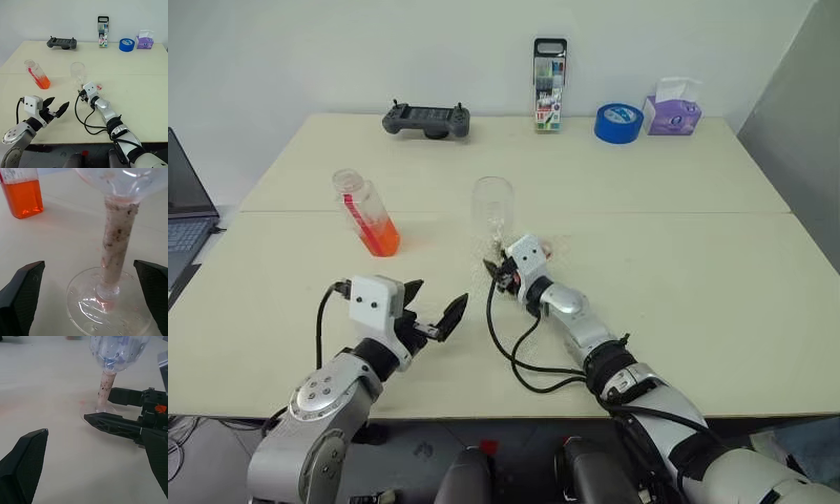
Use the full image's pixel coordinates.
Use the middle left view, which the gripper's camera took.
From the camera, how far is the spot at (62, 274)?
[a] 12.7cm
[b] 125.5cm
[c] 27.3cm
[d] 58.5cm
a
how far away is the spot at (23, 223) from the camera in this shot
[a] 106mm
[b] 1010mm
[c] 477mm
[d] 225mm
d
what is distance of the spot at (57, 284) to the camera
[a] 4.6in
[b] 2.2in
a
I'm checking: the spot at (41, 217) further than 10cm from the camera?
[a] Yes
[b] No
a
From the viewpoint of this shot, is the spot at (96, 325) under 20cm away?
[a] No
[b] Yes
b
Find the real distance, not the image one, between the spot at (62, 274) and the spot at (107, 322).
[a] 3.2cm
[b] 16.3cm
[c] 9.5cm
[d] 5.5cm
d
